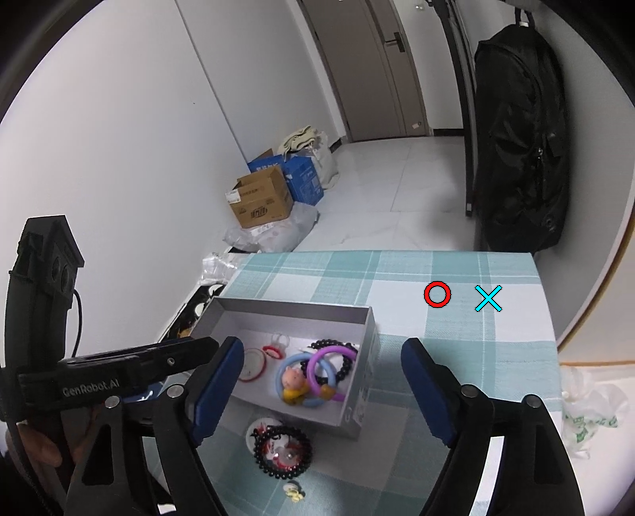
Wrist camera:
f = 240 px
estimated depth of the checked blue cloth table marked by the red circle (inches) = 10
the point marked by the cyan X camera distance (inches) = 9
